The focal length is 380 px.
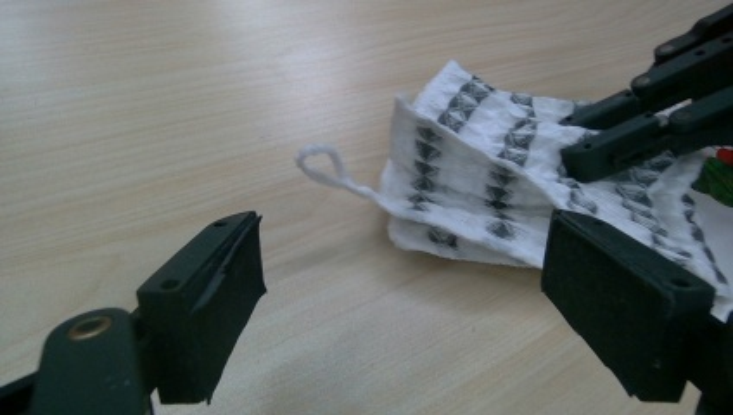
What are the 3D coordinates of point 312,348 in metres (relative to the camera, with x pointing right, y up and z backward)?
(-0.020, -0.054, -0.141)

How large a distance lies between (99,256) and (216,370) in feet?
0.372

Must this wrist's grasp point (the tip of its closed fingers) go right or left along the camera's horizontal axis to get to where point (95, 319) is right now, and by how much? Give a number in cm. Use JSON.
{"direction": "left", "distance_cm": 5.6}

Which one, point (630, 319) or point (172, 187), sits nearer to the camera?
point (630, 319)

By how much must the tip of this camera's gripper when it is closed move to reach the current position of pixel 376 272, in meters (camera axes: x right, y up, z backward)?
(-0.006, -0.022, -0.052)

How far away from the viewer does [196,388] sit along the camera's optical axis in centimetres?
6.7

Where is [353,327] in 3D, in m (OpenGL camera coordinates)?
(-0.005, -0.048, -0.148)

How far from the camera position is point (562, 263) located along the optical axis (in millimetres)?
86

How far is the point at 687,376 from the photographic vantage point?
0.063 meters

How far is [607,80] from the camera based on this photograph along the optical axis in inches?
11.62

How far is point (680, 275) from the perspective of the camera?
0.063m

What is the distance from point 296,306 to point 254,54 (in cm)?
18.5

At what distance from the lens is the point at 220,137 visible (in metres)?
0.203

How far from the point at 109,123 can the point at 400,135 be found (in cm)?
15.6

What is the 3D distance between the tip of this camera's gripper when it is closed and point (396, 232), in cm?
5.5

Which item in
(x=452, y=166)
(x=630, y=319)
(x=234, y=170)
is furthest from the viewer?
(x=234, y=170)

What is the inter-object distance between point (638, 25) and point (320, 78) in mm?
342

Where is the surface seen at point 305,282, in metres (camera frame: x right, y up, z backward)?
(-0.025, -0.032, -0.158)

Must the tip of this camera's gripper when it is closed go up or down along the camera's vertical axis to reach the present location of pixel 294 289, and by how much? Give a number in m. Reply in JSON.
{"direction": "down", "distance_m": 0.028}

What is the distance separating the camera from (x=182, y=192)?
0.583ft

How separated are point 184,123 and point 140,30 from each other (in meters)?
0.106

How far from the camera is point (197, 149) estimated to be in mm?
196

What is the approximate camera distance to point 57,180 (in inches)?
6.80

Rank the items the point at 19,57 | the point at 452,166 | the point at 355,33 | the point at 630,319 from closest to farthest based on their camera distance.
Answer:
the point at 630,319 → the point at 452,166 → the point at 19,57 → the point at 355,33

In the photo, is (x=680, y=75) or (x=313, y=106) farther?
(x=313, y=106)

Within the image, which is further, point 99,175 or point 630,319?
point 99,175

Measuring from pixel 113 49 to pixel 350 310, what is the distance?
0.754 feet
